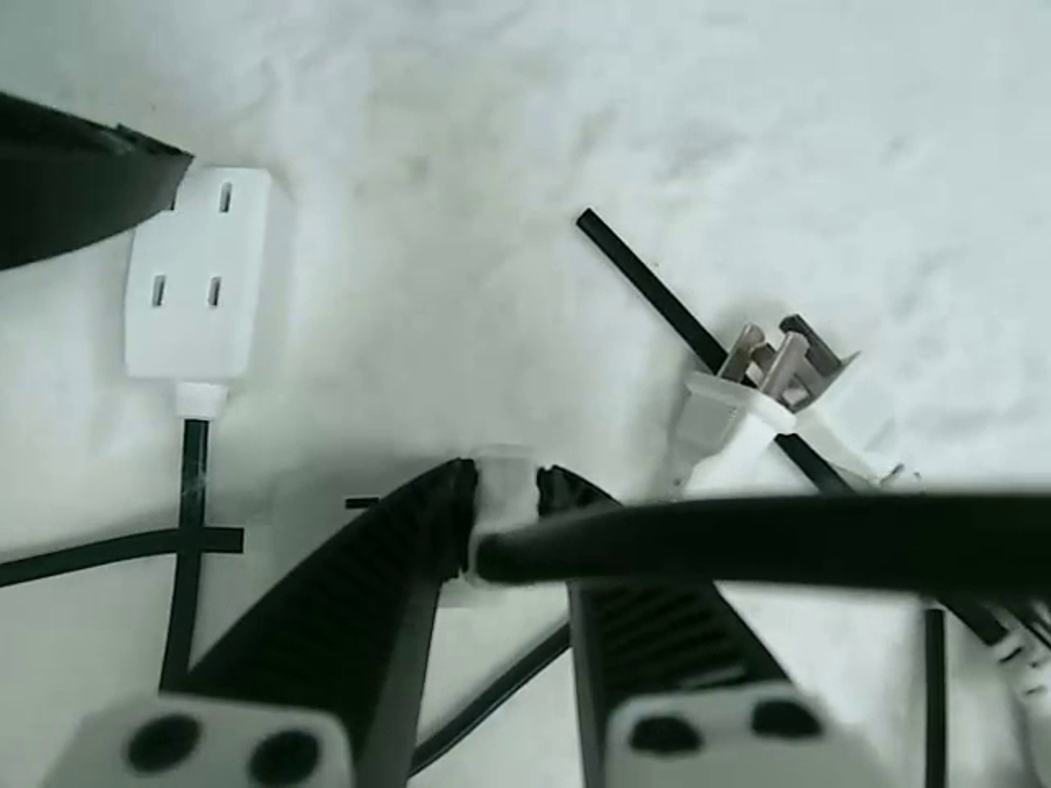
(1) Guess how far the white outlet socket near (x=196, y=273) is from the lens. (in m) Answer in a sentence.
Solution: The white outlet socket near (x=196, y=273) appears at a camera distance of 0.16 metres.
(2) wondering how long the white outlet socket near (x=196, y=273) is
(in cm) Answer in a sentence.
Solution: The longest side of the white outlet socket near (x=196, y=273) is approximately 5 centimetres.
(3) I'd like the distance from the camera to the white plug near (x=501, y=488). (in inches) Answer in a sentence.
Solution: Seen from the camera, the white plug near (x=501, y=488) lies at a depth of 5 inches.
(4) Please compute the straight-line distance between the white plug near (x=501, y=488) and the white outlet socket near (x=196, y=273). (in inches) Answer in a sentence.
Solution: The estimated distance from the white outlet socket near (x=196, y=273) to the white plug near (x=501, y=488) is 3 inches.
